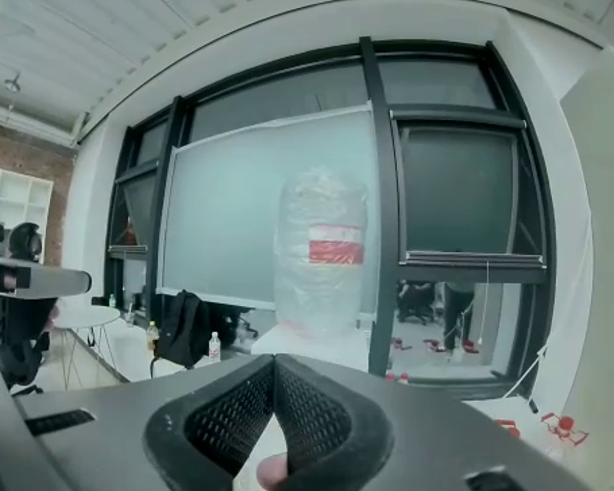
<question>which one is more distant the spot at pixel (421, 331) or the spot at pixel (176, 209)
Answer in JSON.</question>
<answer>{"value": "spot at pixel (176, 209)"}</answer>
<question>which one is more distant the spot at pixel (180, 111) or the spot at pixel (312, 157)
Answer in JSON.</question>
<answer>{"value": "spot at pixel (180, 111)"}</answer>
<question>which one is more distant the spot at pixel (382, 273) or the spot at pixel (176, 118)
Answer in JSON.</question>
<answer>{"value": "spot at pixel (176, 118)"}</answer>
<question>What is the depth value of the spot at pixel (236, 68), in cm? A rough figure will do. Answer in JSON.</question>
<answer>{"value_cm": 132}</answer>
<question>What is the true 3D distance from the spot at pixel (176, 118) to the spot at pixel (312, 157), in cm? A rough figure will do. Answer in JSON.</question>
<answer>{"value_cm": 146}</answer>
